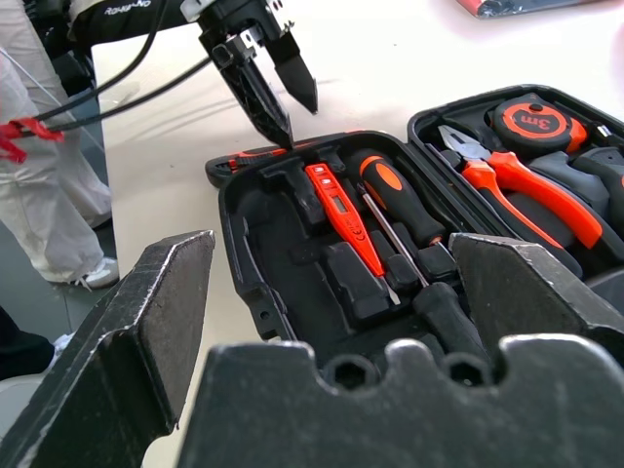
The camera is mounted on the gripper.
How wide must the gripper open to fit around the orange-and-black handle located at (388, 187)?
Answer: 21 mm
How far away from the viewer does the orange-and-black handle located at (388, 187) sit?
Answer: 245 mm
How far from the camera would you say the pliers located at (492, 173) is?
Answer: 237 mm
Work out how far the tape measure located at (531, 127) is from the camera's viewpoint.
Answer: 268 mm
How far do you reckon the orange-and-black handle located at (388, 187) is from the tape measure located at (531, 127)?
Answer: 117 mm
